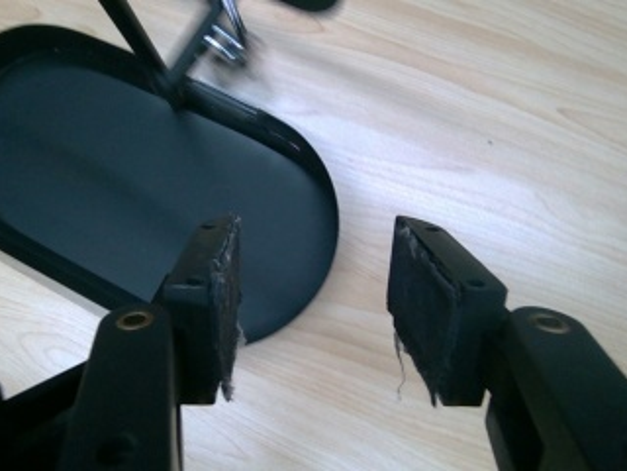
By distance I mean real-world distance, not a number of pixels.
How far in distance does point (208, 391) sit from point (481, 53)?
31.1cm

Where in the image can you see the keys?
(224, 38)

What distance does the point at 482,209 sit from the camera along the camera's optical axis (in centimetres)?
29.0

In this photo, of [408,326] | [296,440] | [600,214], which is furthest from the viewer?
[600,214]

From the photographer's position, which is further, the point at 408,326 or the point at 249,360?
the point at 249,360

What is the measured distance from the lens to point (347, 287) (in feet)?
0.923

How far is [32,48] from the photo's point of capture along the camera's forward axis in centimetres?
29.5

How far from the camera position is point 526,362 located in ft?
0.214

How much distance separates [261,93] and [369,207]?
0.112m

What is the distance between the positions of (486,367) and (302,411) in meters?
0.214

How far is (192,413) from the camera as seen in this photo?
0.269 m

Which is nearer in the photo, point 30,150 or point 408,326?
point 408,326

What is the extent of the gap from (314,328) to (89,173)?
19.2 cm

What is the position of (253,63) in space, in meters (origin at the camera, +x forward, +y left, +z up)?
(0.306, 0.044, 0.125)

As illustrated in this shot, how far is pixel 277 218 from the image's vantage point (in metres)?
0.287

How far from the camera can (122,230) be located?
28.6cm

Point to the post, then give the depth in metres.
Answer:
(136, 38), 0.222 metres

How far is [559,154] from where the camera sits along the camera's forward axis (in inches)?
11.68

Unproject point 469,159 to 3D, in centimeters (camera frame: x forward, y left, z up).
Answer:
(29.6, -10.4, 5.1)
